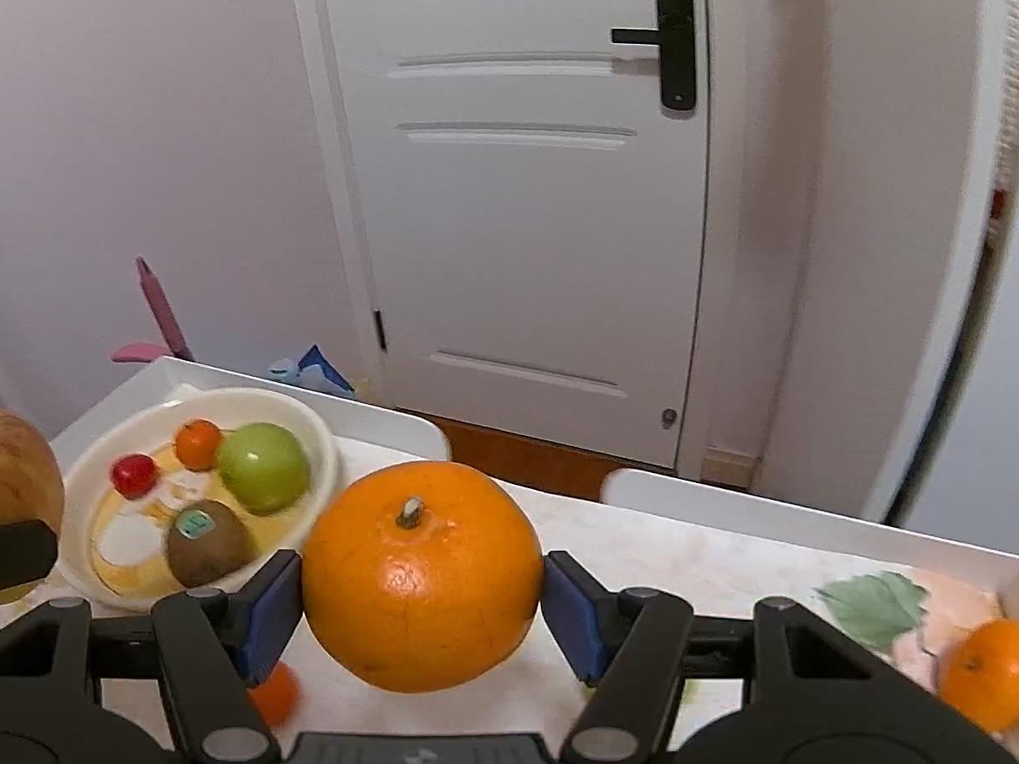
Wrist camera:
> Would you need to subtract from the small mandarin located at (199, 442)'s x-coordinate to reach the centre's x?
no
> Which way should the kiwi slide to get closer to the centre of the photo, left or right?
right
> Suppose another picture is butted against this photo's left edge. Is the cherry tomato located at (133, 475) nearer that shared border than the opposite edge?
yes
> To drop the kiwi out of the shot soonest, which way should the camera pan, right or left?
right
